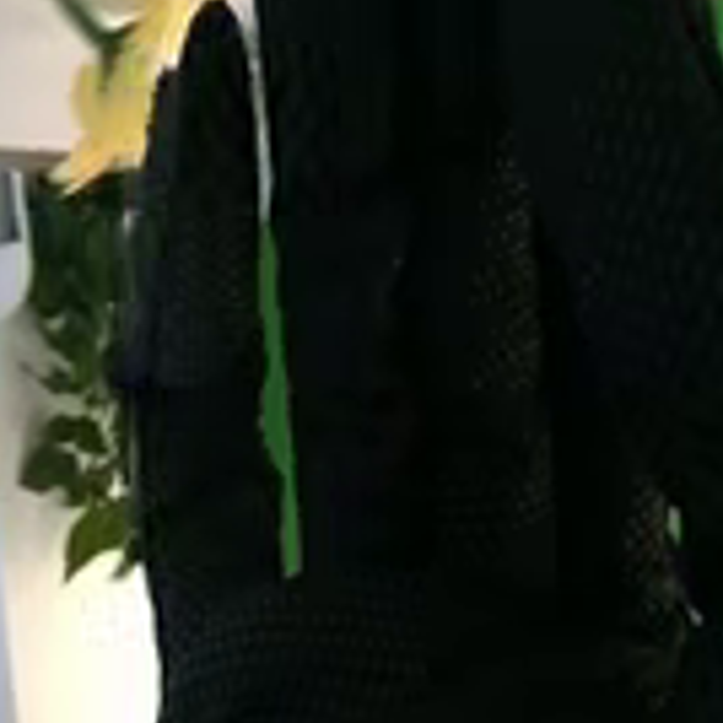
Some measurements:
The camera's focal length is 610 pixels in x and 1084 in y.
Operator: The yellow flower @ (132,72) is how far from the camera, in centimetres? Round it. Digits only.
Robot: 14
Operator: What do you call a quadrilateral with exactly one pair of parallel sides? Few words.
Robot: A trapezoid (trapezium in UK)
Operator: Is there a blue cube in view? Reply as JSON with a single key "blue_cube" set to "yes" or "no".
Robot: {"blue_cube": "no"}
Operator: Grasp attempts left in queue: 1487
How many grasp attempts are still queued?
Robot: 1487 grasp attempts
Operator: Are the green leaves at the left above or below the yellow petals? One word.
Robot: Below
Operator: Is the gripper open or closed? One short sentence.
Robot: I can't tell from this photo whether the gripper is open or closed.
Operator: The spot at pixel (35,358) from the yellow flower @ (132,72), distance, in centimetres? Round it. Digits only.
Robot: 296
